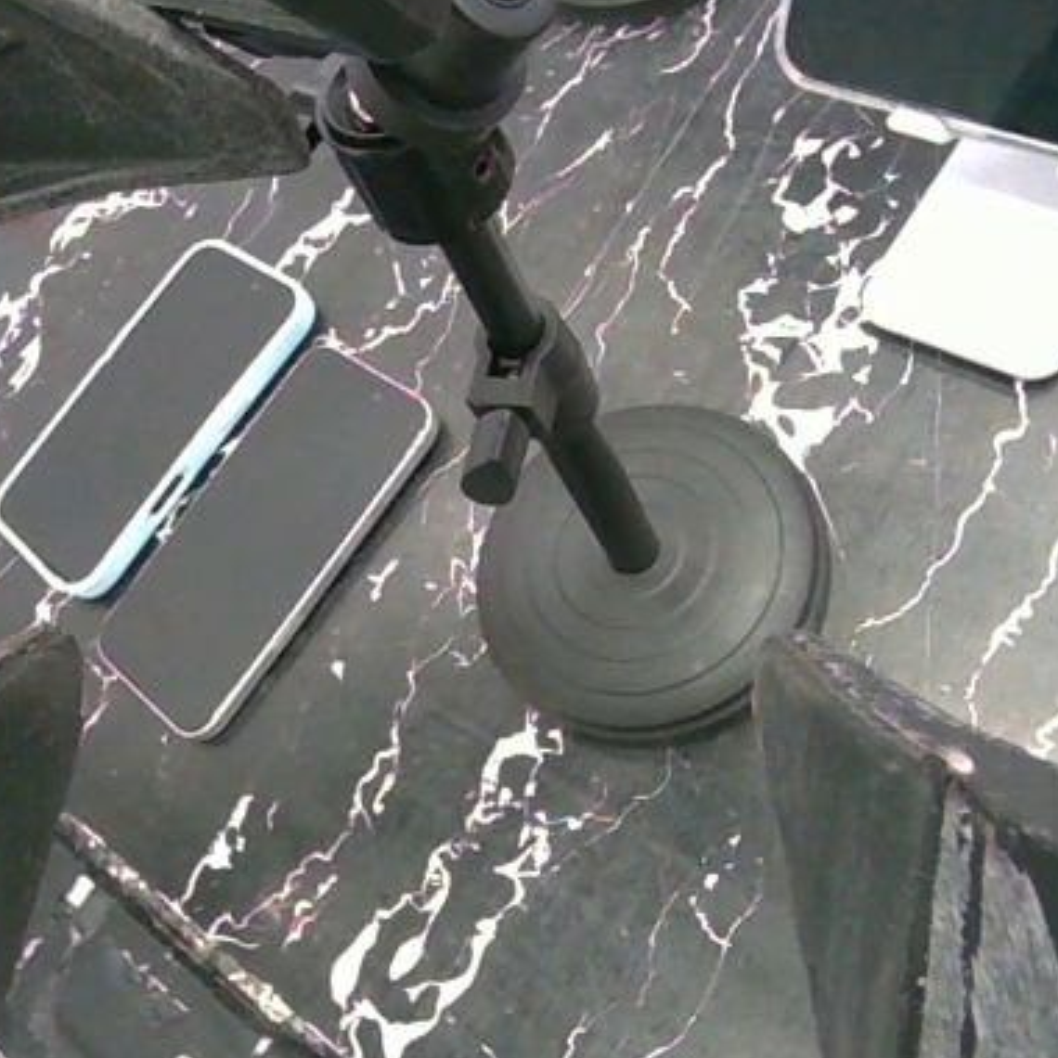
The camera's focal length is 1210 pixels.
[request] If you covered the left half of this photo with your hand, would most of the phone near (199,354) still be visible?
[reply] no
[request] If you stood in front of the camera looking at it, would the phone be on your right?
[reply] yes
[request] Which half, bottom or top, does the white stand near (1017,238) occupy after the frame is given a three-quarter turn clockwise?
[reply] top
